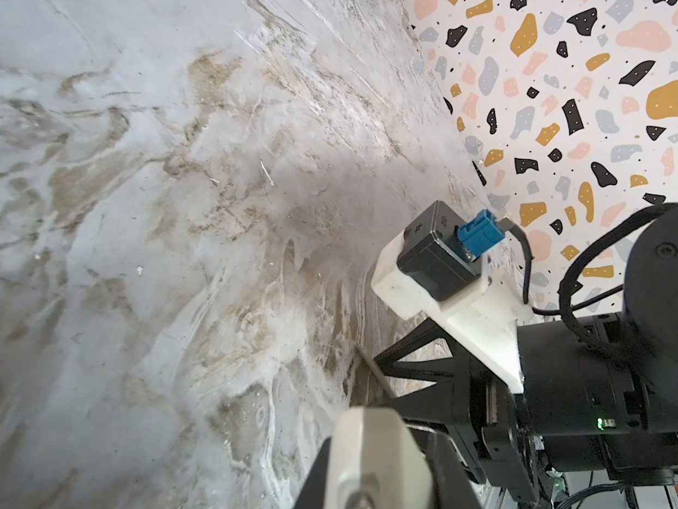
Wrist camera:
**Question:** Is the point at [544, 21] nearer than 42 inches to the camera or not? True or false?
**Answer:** true

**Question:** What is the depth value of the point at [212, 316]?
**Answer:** Around 8.0 inches.

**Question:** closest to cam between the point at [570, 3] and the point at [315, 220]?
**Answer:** The point at [315, 220] is the nearer one.

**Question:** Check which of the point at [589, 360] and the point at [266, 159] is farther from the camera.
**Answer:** The farther one is the point at [266, 159].

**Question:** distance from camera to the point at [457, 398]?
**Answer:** The point at [457, 398] sits about 7.5 inches away.

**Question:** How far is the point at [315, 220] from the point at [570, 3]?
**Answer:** It's about 24.0 inches.

